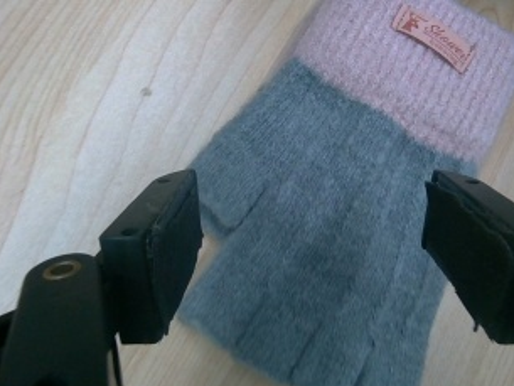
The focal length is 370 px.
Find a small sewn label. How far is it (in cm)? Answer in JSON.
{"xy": [413, 22], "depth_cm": 13.6}
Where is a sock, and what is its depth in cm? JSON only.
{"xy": [314, 297], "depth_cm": 14.2}
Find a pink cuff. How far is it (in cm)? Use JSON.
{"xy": [371, 63], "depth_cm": 14.4}
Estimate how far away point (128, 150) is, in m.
0.149
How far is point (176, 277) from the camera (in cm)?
8.6
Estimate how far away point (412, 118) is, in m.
0.147
